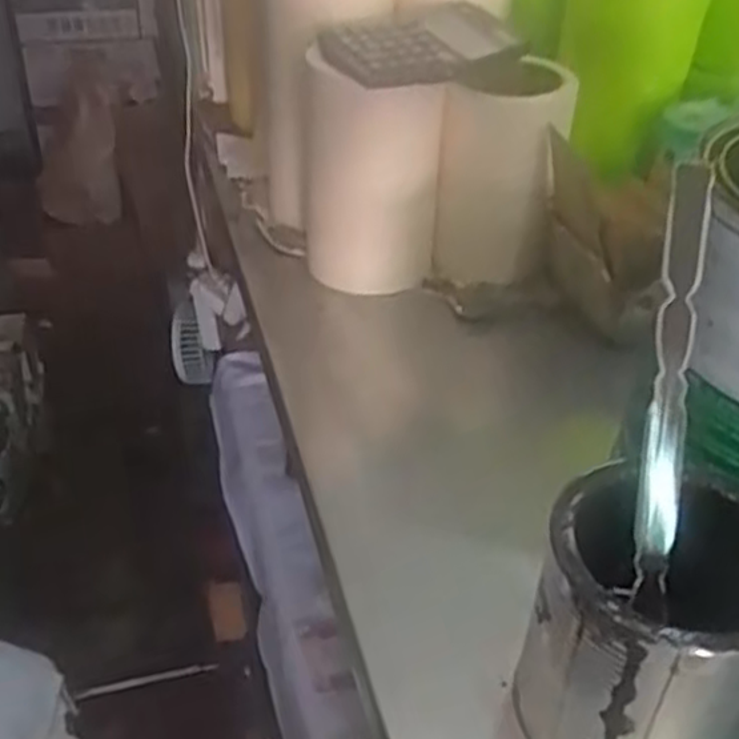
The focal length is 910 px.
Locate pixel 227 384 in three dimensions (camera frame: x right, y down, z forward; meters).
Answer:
(-0.172, 0.018, 1.093)

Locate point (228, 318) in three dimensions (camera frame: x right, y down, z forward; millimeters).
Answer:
(-161, -57, 1032)

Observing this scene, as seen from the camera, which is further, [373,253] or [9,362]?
[9,362]

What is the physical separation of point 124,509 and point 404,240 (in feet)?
4.078

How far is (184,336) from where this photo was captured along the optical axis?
1112 millimetres

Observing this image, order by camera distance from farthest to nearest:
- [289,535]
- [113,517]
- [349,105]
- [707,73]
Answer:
[113,517] > [289,535] > [707,73] > [349,105]

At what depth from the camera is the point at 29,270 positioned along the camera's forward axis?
7.139ft

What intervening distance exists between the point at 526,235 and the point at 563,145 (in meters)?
0.080

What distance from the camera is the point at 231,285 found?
3.278 feet

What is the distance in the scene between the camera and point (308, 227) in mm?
713

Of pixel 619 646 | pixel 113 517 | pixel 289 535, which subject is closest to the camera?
pixel 619 646

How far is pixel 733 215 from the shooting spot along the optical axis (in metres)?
0.393

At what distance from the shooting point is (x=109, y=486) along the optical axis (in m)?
1.768

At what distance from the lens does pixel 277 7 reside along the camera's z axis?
2.591 feet

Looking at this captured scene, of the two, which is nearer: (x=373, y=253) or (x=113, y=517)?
(x=373, y=253)

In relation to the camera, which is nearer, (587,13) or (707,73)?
(587,13)

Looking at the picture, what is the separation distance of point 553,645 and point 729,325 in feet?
0.533

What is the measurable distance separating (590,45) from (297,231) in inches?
10.35

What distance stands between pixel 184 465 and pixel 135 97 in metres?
1.007

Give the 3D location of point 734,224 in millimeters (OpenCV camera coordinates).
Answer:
(158, -63, 395)

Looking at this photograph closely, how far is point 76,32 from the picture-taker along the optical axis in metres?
2.071

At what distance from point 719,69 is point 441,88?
0.747 ft

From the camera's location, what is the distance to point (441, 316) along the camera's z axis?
0.672 metres
